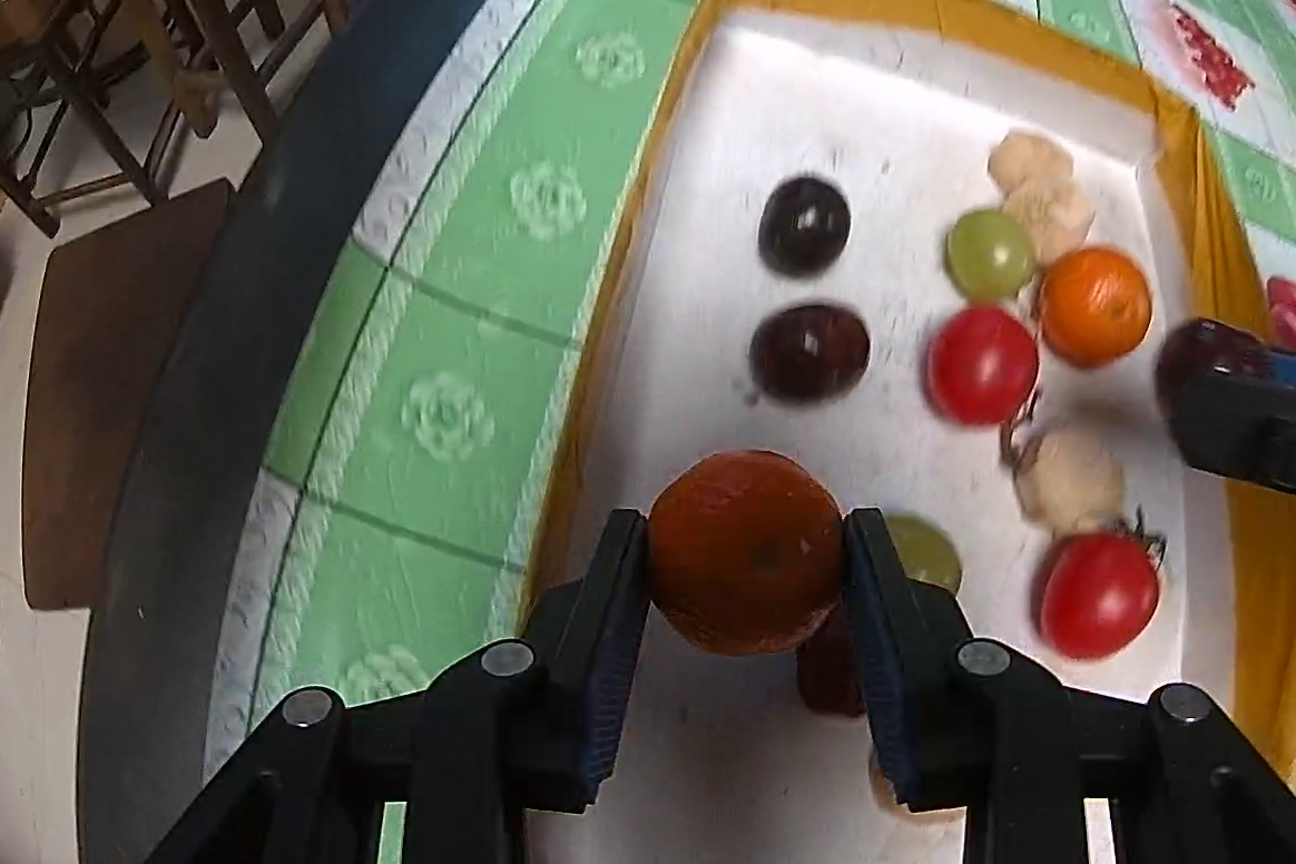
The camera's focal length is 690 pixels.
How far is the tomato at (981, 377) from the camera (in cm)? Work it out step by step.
True size ≈ 3.1 cm
Endpoints: (981, 305), (981, 428)
Size in the image = 428 - 305 = 123 px
Depth = focal length · true size / size in the image = 690 · 3.1 / 123 = 17.4 cm
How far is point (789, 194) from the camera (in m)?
0.18
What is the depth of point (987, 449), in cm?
18.1
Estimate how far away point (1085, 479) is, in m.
0.17
